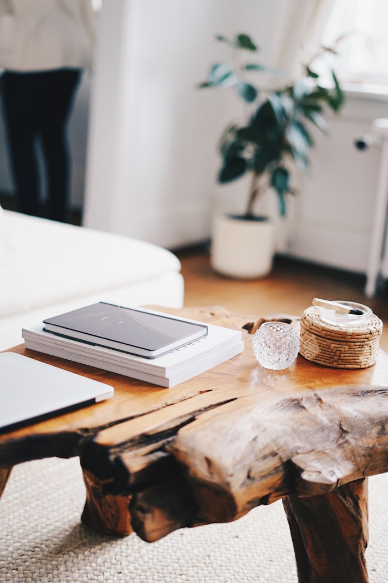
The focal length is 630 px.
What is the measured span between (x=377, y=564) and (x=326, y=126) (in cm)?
231

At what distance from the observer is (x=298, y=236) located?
10.8 ft

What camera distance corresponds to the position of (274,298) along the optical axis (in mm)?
2707

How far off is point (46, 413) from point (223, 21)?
2.88m

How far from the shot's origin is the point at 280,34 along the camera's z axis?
3.00 meters

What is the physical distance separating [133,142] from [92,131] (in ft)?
0.63

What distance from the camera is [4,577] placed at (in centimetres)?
100

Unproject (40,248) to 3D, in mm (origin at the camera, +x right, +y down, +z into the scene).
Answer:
(-363, -101, 1479)

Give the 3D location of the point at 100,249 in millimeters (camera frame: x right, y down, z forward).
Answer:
(-231, -105, 1554)

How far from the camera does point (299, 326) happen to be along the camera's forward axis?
1.10 m

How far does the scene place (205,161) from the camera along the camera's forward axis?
11.1 feet

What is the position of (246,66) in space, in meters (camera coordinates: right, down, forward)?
(0.23, -0.96, 2.69)

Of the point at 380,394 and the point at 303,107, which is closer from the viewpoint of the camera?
the point at 380,394

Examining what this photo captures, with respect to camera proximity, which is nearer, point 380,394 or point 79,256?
point 380,394

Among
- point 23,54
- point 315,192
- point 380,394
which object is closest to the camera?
point 380,394

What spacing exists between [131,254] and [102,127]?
1.40 metres

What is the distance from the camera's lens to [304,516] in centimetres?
88

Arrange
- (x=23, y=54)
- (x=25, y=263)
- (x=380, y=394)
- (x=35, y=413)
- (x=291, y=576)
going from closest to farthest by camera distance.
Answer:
(x=35, y=413) < (x=380, y=394) < (x=291, y=576) < (x=25, y=263) < (x=23, y=54)

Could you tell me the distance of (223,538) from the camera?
3.77 ft

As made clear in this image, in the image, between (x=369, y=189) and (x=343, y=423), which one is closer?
(x=343, y=423)

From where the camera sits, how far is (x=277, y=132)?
2.72 meters

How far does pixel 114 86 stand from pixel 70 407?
2.21 meters

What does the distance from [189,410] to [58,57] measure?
2.33m
